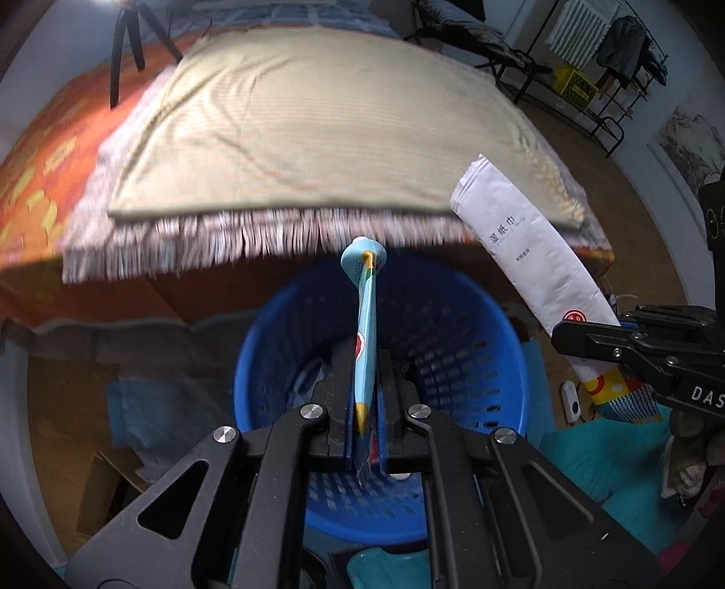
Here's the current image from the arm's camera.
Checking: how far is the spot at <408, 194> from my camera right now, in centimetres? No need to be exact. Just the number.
21

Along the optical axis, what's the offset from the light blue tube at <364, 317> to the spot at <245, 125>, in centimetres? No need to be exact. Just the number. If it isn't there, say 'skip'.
10

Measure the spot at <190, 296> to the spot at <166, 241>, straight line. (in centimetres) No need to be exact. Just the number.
9

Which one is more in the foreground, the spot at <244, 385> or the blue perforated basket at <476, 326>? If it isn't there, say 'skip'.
spot at <244, 385>

